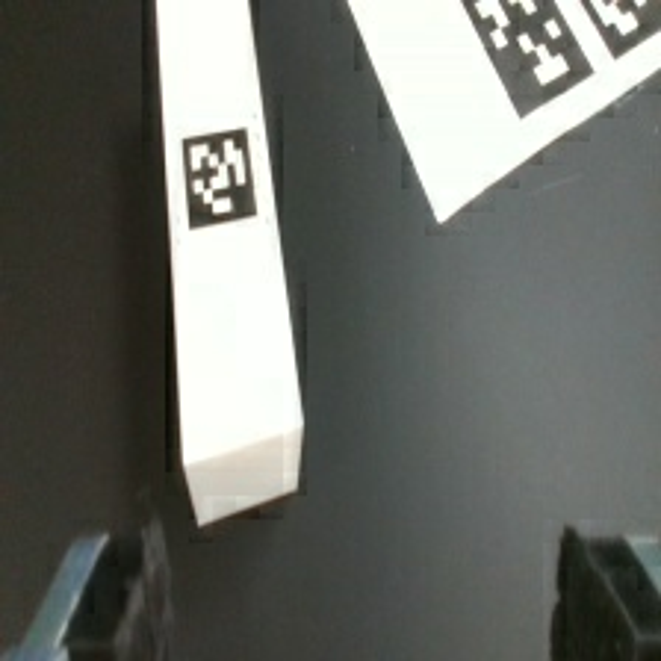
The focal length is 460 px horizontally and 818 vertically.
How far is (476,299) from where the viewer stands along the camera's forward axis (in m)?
0.177

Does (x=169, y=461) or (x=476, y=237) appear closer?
(x=169, y=461)

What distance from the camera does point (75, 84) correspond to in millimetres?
185

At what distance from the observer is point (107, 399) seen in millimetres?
150

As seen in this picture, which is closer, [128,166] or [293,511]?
[293,511]

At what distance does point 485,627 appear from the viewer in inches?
5.62

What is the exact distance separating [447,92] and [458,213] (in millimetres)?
37

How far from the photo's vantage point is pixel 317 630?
0.137 m

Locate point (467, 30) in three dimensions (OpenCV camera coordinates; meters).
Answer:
(0.062, -0.077, 0.219)

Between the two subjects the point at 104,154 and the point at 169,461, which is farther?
the point at 104,154

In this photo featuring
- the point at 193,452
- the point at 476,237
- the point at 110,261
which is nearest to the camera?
the point at 193,452

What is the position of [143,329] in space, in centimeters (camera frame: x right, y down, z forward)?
(-6.5, 0.1, 15.9)

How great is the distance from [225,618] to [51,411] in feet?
0.220

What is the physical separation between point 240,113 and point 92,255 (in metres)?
0.062

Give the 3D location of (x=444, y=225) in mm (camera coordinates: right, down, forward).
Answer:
(43, -22, 185)

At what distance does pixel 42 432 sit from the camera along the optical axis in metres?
0.145

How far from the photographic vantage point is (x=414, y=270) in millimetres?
177

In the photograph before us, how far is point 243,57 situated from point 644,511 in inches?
6.35

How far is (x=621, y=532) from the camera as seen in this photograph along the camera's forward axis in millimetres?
156

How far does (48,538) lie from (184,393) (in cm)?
5.4

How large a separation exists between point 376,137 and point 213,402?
4.10 inches

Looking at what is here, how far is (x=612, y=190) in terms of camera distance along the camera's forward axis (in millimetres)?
200

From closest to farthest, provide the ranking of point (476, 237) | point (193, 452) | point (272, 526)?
point (193, 452) < point (272, 526) < point (476, 237)
